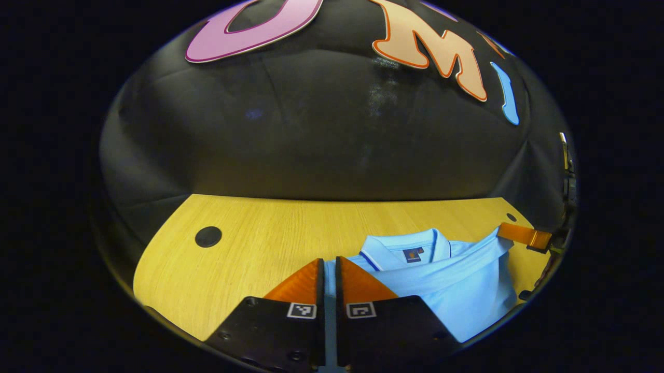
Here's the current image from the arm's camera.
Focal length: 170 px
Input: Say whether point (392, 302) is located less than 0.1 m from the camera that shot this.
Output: Yes.
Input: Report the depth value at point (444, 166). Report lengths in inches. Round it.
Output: Roughly 11 in.
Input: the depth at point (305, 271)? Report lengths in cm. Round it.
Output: About 11 cm from the camera.
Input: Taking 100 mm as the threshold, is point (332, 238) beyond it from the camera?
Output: Yes.
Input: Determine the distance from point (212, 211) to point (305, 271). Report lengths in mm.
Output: About 256 mm, straight-line.
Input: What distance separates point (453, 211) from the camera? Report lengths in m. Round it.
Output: Roughly 0.32 m from the viewpoint.
